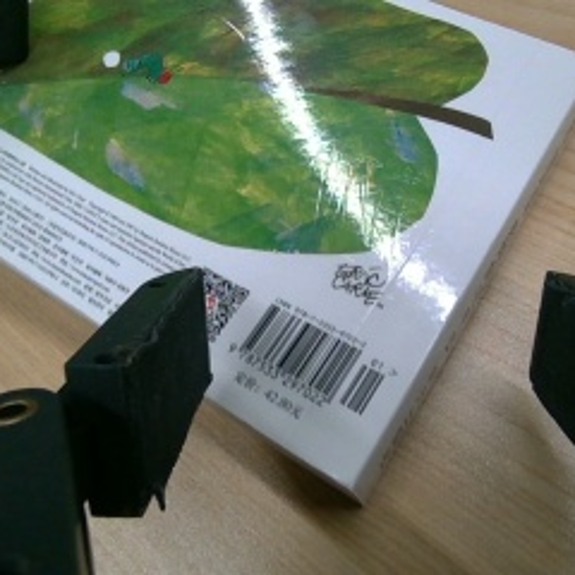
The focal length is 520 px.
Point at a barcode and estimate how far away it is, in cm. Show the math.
Position in the image: (291, 348)
Opposite edges: (256, 331), (346, 376)
Apparent span = √((346 − 256)² + (376 − 331)²) = 101 px
Physical span ≈ 2.0 cm
Distance = focal length × physical span / apparent span = 520 × 2.0 / 101 = 10.3 cm
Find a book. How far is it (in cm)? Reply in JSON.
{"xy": [300, 147], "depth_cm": 12.8}
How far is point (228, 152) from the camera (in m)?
0.132
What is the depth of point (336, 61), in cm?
14.5
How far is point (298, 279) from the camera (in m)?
0.106
